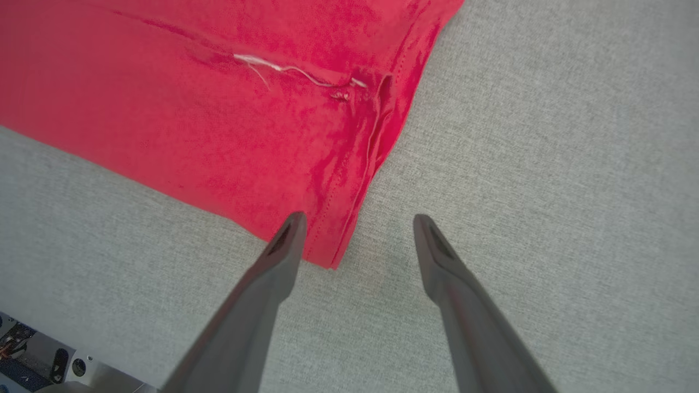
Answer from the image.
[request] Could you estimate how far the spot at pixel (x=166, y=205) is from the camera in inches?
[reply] 6.2
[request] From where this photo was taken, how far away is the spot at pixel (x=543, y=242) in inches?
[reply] 6.0
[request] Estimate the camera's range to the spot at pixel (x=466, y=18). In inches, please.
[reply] 6.0
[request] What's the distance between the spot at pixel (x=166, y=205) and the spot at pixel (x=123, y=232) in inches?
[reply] 1.4
